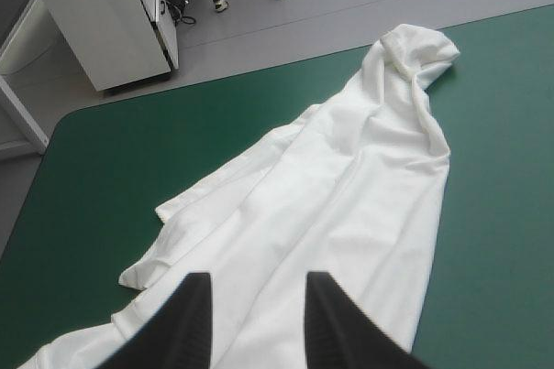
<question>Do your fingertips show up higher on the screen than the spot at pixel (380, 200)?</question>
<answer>No.</answer>
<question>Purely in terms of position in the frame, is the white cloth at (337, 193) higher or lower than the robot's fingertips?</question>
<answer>The white cloth at (337, 193) is higher in the frame.</answer>
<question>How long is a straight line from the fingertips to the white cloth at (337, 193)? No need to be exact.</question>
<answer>The gap is 324 millimetres.</answer>
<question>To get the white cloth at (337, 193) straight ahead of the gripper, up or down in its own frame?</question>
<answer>Move down.</answer>
